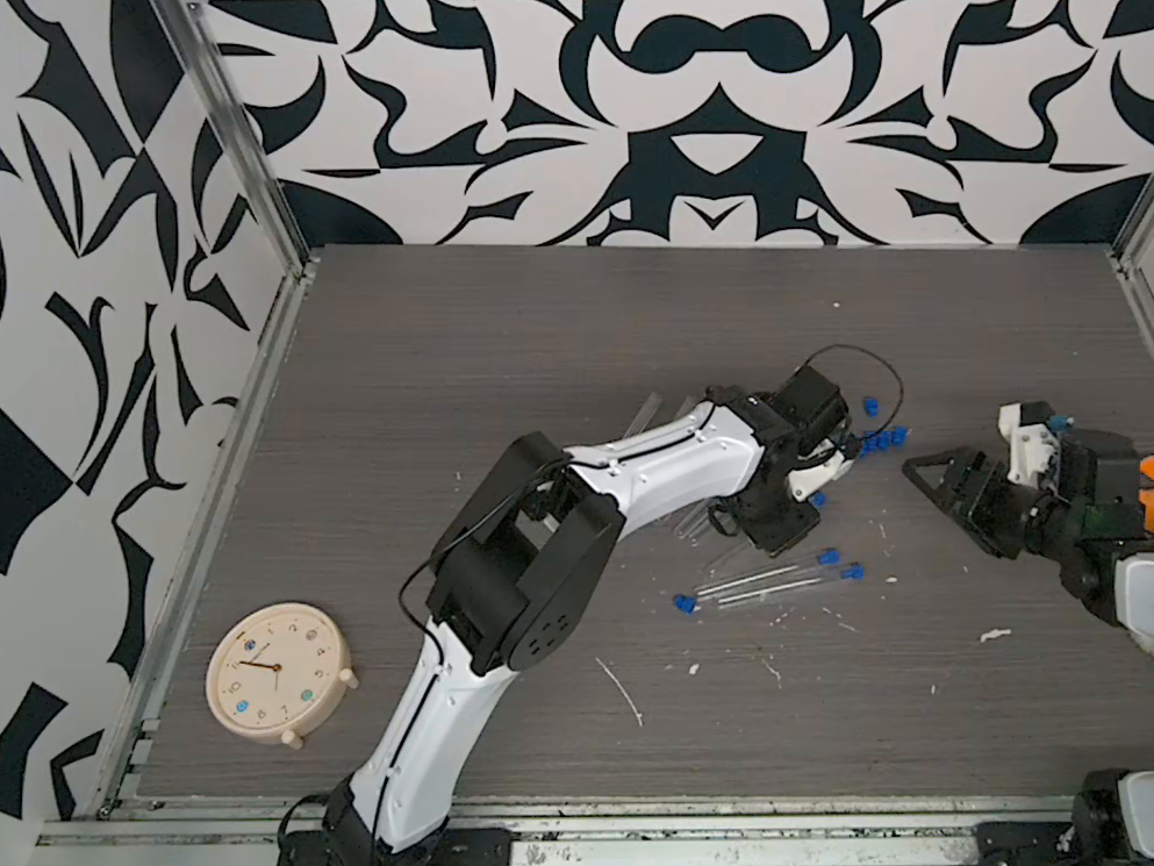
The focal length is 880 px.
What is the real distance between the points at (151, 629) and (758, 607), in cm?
64.7
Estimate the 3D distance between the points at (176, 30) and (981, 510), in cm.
100.3
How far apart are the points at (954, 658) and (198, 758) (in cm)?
72.9
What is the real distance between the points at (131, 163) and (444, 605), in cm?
65.3
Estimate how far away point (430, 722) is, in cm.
59.2
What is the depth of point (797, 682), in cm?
86.2
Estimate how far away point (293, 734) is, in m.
0.81
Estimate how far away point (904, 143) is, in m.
1.17
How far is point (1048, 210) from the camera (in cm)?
124.2
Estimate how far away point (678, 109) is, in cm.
112.5
